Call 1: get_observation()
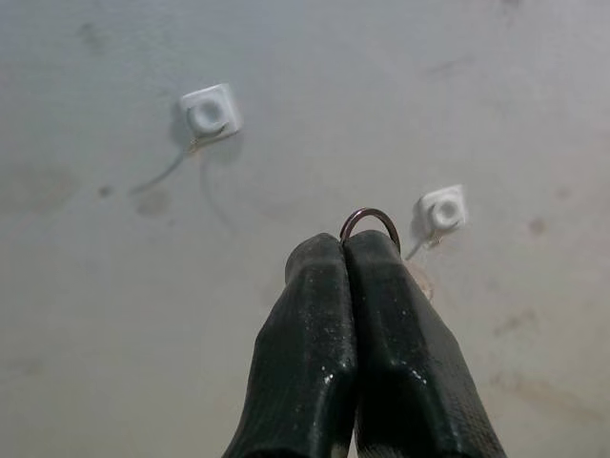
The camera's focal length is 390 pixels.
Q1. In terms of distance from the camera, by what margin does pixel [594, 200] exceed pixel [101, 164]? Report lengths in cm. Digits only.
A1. 9.3

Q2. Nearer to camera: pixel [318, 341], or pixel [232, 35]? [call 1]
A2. pixel [318, 341]

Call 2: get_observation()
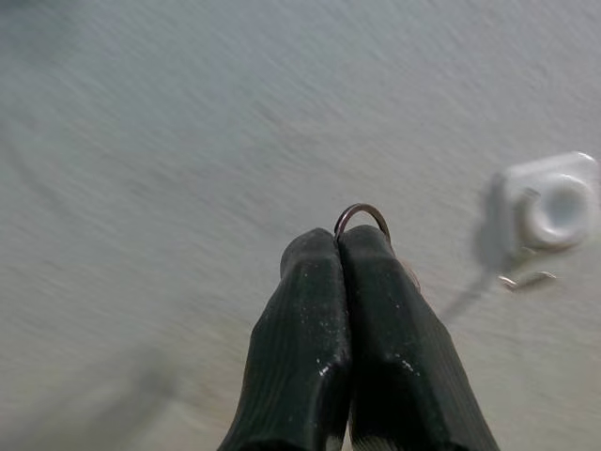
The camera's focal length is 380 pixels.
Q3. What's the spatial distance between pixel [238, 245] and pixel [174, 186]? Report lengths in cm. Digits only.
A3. 4.5

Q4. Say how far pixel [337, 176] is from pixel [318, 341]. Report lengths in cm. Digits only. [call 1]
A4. 34.9

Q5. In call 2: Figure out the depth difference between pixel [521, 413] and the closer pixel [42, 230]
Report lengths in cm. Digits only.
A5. 4.9

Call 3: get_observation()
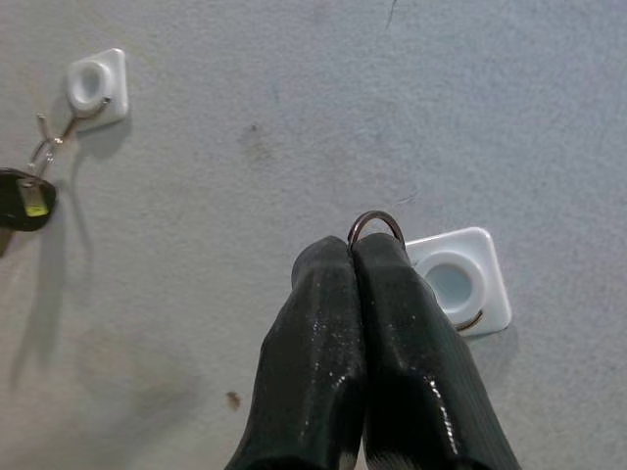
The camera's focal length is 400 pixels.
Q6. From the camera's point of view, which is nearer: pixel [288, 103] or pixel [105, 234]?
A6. pixel [288, 103]

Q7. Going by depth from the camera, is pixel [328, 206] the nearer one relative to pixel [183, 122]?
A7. yes

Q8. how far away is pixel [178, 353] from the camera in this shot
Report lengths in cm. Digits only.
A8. 22.2

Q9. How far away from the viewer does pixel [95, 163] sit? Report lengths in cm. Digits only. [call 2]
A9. 18.7

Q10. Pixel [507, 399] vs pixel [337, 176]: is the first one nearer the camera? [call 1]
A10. no

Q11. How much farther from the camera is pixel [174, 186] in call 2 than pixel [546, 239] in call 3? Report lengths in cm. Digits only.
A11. 3.2

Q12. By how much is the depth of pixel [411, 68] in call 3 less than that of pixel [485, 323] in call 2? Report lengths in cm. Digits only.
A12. 4.2

